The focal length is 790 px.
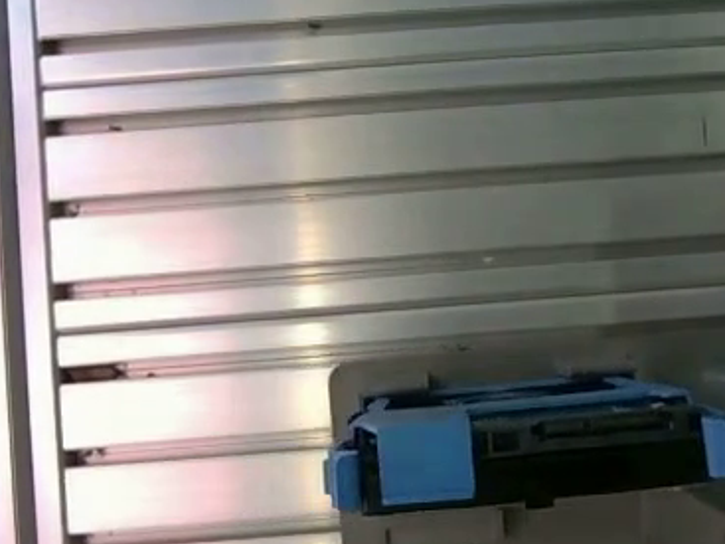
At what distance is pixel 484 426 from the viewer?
220 millimetres

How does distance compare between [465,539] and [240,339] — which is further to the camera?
[240,339]

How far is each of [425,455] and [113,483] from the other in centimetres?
22.4

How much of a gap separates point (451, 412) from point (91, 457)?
9.13 inches

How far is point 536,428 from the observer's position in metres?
0.22

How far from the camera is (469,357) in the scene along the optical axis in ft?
1.22

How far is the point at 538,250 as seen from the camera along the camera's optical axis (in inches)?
14.81

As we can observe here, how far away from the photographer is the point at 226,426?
1.257 feet

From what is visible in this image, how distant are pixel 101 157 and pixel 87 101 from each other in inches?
1.12

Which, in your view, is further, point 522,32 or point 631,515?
point 522,32

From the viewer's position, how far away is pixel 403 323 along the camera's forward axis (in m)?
0.38

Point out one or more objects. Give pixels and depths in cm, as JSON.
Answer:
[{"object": "disk", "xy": [536, 448], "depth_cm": 21.7}]

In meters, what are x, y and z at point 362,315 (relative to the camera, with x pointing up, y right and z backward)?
(-0.021, 0.001, -0.382)

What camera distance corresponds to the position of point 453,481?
21.4 centimetres

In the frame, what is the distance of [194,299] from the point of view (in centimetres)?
39.0

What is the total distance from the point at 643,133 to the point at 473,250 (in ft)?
0.33

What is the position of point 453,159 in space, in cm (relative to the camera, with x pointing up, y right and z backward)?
(5.5, 4.5, -38.3)

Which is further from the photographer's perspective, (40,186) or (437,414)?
(40,186)
